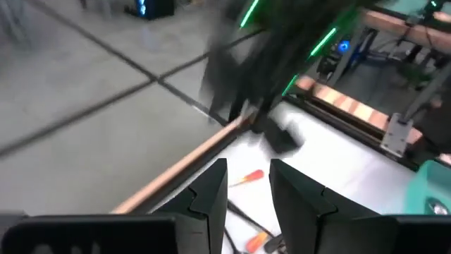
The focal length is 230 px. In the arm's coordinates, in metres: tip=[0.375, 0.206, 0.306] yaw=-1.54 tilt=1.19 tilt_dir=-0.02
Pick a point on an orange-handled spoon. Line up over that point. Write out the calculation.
Orange-handled spoon: at (246, 178)
Where the gripper would land: below the image
Gap right in the image ~ 0.067 m
Gap up in the image ~ 0.212 m
Image right, in the arm's axes = (cos(yaw), sin(yaw)) = (cos(-1.54), sin(-1.54)) = (0.031, -1.000)
Image up, in the arm's axes = (-sin(yaw), cos(yaw)) = (1.000, 0.031)
Move = gap right * image right + gap up * image up = 0.067 * (0.031, -1.000) + 0.212 * (1.000, 0.031) = (0.214, -0.060) m
Target = tip + move = (0.375, 0.206) + (0.214, -0.060) = (0.589, 0.146) m
Length of the move = sqrt(0.214**2 + (-0.060)**2) = 0.222 m
Already lined up (within 0.02 m)? 0.222 >= 0.02, so no
